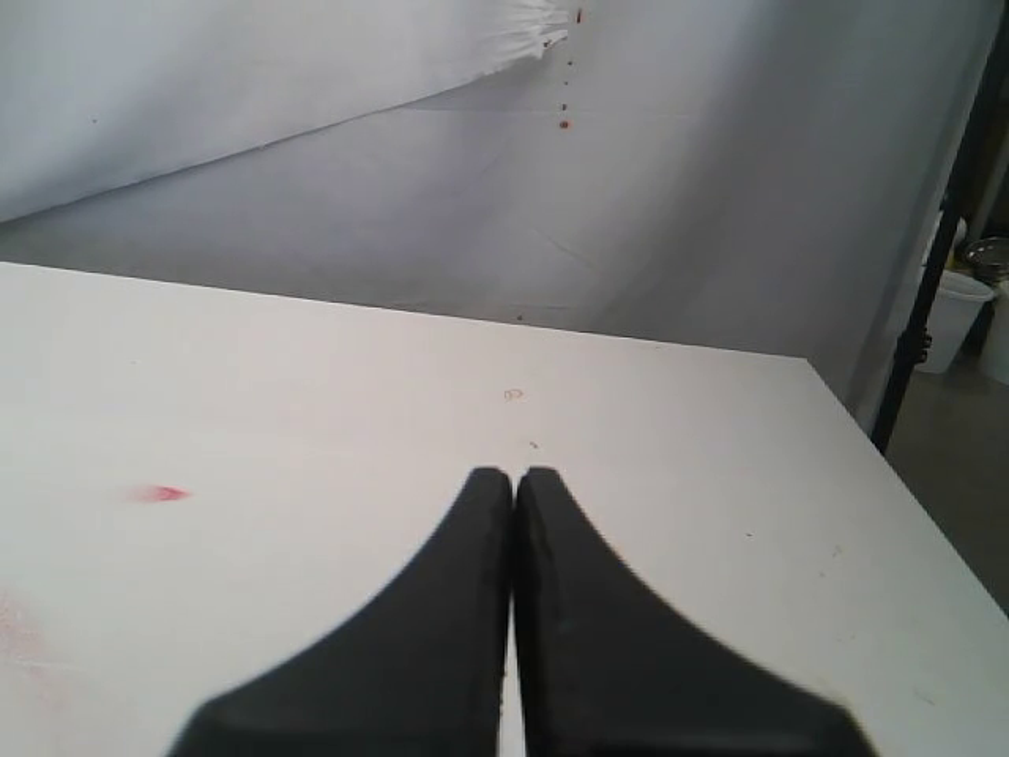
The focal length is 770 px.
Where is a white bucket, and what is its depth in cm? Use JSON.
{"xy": [962, 295], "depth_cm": 242.3}
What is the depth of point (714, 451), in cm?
56.9
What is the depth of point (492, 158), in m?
0.942
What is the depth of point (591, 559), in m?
0.088
